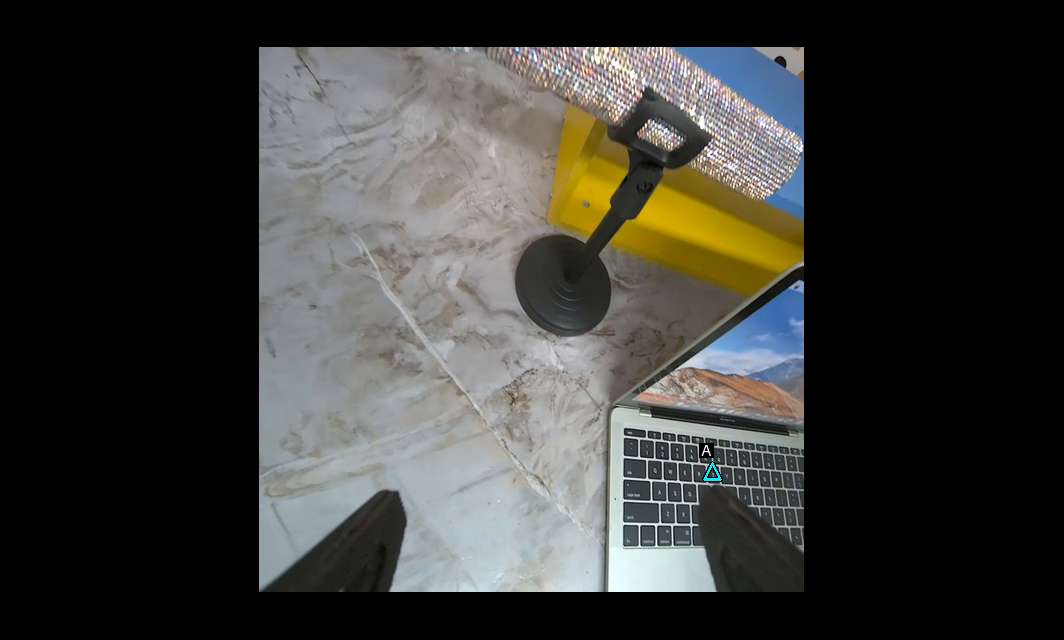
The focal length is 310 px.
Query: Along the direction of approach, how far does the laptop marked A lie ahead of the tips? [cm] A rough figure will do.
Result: 18 centimeters
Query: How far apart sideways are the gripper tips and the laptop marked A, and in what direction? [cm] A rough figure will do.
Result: 18 centimeters right
